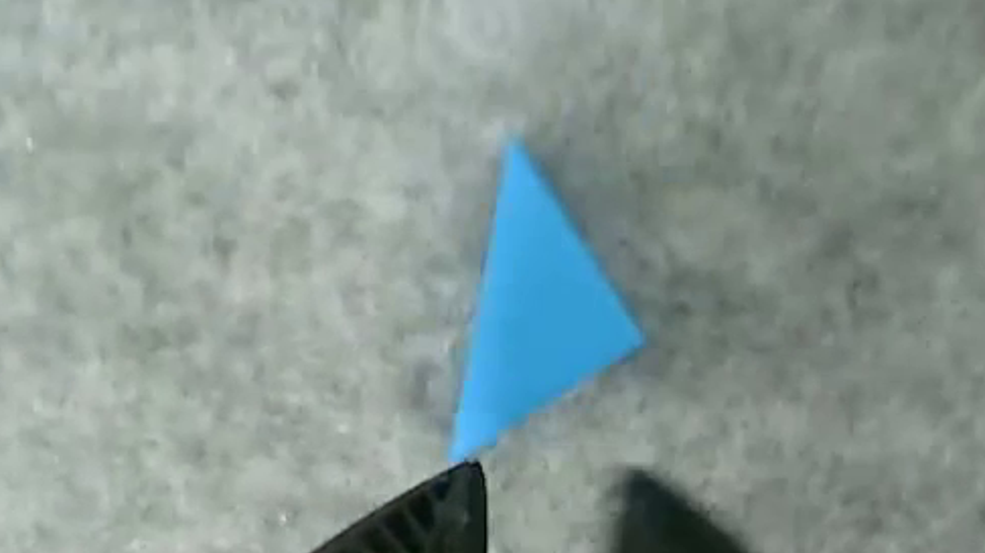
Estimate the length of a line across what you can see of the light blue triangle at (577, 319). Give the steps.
True size ≈ 2.5 cm
Edge pixels: (477, 301), (638, 330)
Size in the image = √((638 − 477)² + (330 − 301)²) = 164 px
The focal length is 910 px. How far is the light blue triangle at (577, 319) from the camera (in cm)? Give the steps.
Distance from the camera = focal length × true size ÷ size in the image = 910 × 2.5 ÷ 164 = 13.9 cm
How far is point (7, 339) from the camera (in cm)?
14.6
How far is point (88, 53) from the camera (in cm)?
13.8
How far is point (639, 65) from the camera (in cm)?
13.5
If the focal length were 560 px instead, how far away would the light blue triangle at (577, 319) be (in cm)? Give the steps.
Distance from the camera = focal length × true size ÷ size in the image = 560 × 2.5 ÷ 164 = 8.5 cm
